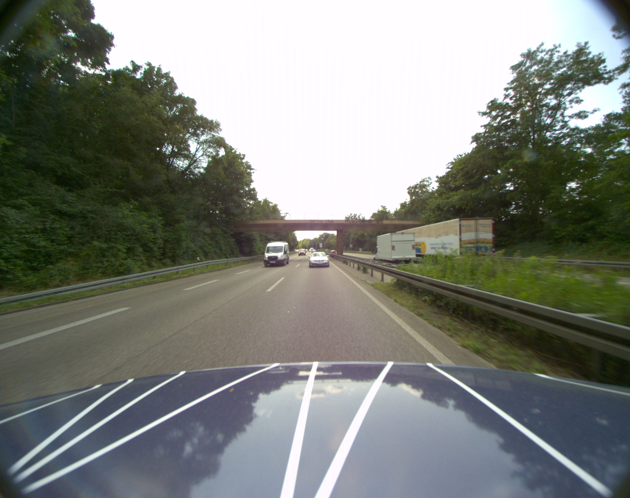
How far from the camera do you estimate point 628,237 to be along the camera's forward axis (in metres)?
14.9

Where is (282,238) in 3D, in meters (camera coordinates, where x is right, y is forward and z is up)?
(-11.62, 75.30, 4.53)

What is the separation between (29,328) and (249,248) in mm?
35016

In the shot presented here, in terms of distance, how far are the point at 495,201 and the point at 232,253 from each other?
104 feet

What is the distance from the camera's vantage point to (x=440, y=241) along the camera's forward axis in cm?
1952

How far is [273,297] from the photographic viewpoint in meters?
7.92

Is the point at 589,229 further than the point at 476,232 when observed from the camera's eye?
Yes

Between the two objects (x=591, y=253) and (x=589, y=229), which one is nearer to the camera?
(x=591, y=253)

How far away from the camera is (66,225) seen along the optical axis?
35.2ft

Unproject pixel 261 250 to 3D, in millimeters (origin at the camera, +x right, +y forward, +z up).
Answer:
(-11191, 45634, 179)

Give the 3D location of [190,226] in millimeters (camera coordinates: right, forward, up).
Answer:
(-11938, 20949, 2313)

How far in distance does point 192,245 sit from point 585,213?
33.0 meters

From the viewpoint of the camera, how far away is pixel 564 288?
374 centimetres

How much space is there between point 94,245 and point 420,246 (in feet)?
66.2

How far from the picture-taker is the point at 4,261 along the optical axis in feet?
26.6

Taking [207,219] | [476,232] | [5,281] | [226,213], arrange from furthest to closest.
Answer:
[226,213] → [207,219] → [476,232] → [5,281]

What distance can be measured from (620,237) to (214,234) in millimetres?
35223

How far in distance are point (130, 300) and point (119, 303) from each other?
1.58 feet

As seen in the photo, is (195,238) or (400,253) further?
(195,238)

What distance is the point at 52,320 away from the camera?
5.92 metres

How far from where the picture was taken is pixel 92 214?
12210mm

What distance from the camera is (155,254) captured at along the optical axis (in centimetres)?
1592

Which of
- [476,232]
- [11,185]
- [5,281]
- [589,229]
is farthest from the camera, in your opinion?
[589,229]
